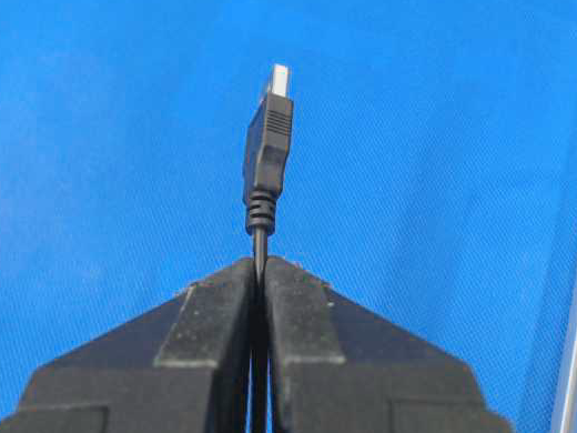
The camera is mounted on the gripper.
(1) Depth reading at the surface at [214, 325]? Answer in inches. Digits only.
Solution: 4.4
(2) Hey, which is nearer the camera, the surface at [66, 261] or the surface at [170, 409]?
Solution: surface at [170, 409]
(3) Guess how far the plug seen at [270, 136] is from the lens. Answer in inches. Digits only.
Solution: 5.8
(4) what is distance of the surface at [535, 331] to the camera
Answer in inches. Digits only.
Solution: 9.5
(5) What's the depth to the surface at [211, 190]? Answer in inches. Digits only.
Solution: 10.0
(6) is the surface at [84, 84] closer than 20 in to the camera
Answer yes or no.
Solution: Yes
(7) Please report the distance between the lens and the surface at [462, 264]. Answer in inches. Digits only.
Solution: 9.8
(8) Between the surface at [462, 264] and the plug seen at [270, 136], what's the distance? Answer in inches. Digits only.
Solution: 4.9
